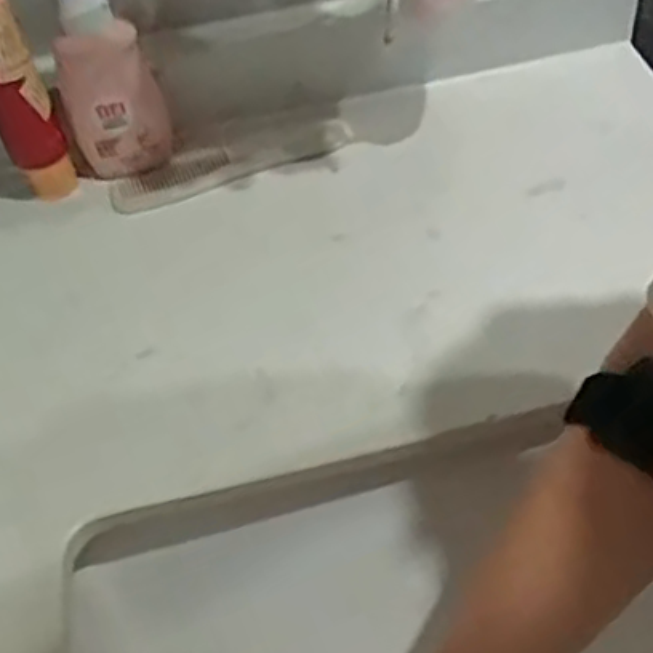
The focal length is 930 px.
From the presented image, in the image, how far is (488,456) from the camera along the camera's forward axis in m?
0.455

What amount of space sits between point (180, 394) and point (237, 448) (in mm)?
47

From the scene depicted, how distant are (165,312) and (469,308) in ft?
0.526

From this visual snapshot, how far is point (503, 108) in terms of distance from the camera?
1.972 ft

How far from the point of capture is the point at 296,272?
518mm

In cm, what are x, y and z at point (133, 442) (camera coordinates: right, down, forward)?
(-9.2, 5.6, 44.6)

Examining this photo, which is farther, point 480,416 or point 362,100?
point 362,100

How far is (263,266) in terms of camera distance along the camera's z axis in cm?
52.4

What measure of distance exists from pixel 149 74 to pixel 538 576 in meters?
0.360

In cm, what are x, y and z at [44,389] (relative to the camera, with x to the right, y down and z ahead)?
(-14.1, 3.2, 46.9)

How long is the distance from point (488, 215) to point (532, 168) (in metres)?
0.046

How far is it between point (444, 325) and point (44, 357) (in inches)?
8.06

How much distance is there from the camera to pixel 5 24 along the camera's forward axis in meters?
0.503

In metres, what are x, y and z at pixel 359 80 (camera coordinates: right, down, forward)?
(0.021, -0.155, 0.607)

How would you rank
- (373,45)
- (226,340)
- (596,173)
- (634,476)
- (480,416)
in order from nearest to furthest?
(634,476) < (480,416) < (226,340) < (596,173) < (373,45)

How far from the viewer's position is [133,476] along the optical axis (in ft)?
1.412

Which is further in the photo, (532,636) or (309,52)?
(309,52)

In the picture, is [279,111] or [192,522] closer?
[192,522]

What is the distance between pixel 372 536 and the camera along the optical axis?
1.513 ft

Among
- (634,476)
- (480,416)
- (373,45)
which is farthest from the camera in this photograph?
(373,45)

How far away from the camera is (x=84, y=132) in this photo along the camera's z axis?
563 millimetres

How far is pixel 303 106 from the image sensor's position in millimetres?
602

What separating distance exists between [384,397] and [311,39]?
0.260 metres
